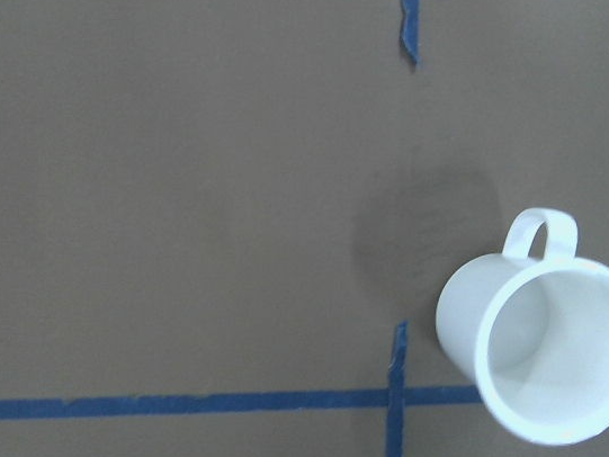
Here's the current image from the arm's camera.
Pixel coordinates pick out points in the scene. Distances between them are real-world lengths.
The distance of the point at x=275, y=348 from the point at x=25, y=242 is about 13.7 cm.
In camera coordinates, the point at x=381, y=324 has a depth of 28.7 cm.
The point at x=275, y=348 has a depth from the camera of 28.2 cm.
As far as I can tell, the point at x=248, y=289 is 27.9 cm from the camera.
